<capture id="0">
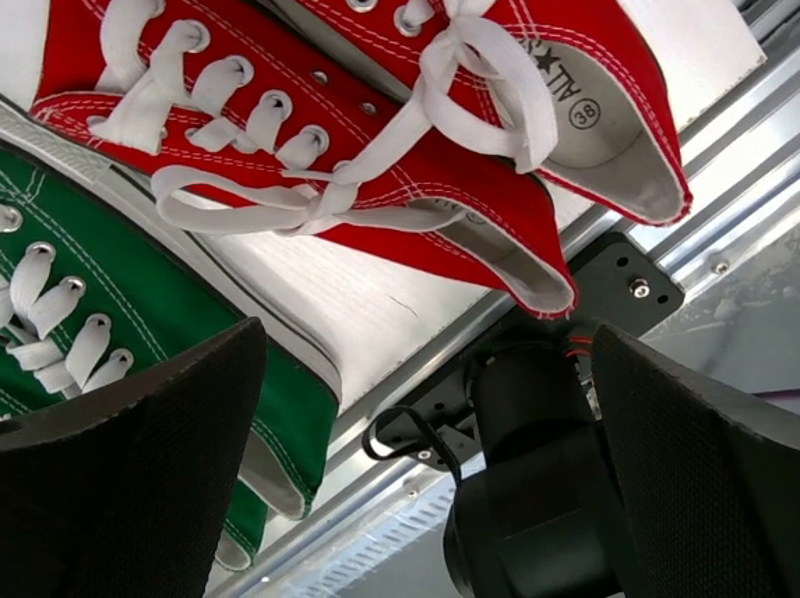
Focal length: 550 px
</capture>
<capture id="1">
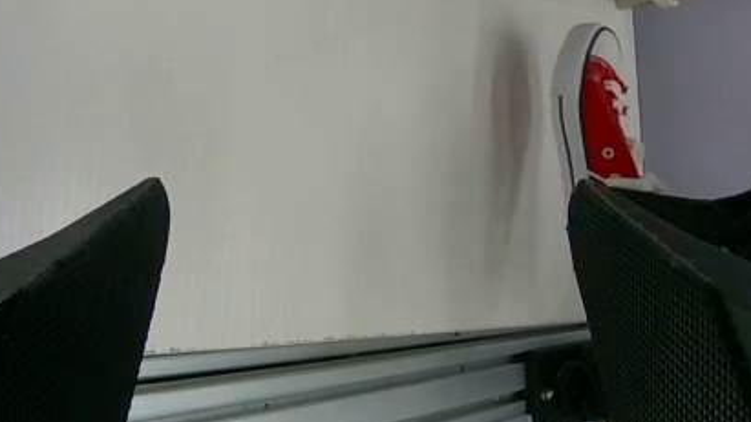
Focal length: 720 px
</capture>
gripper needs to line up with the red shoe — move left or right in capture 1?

Right

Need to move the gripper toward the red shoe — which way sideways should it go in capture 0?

Left

